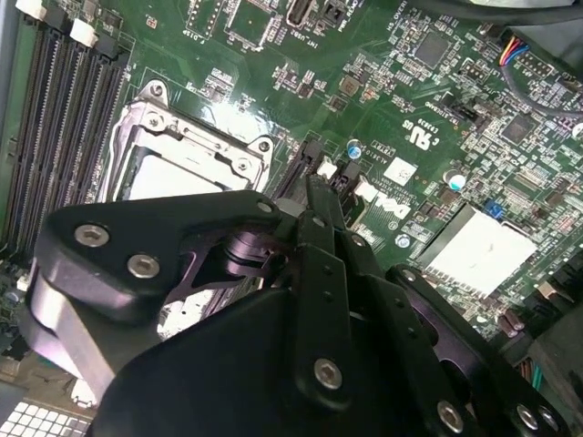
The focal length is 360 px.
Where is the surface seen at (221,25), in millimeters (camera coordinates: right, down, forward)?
(-29, -81, 153)

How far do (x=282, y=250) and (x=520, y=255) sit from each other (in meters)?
0.147

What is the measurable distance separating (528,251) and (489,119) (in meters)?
0.077

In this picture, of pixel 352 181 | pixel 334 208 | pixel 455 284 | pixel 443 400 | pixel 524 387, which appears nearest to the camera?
pixel 443 400

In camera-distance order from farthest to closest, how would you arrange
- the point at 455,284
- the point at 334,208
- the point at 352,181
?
the point at 455,284 → the point at 352,181 → the point at 334,208

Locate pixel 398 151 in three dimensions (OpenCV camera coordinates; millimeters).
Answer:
(54, -32, 178)

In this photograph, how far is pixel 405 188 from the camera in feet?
0.615

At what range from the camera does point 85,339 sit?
6.6 centimetres

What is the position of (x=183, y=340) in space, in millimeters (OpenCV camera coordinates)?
(-20, 23, 66)

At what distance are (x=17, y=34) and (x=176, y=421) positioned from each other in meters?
0.181

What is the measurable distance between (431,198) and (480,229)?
0.098 feet

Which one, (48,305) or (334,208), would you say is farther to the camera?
(334,208)

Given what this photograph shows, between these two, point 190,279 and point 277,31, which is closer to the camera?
point 190,279

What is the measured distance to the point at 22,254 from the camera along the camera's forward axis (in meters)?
0.211

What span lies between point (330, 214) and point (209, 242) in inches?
2.30

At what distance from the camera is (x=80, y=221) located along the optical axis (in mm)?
75

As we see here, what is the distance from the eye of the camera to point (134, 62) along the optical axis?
6.33 inches

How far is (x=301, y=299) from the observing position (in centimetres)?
8.2

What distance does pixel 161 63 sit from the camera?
16.1cm

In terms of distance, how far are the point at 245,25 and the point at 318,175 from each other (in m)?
0.072

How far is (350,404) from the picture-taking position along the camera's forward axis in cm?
6.2

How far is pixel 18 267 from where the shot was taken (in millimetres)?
207

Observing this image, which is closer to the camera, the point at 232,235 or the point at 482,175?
the point at 232,235
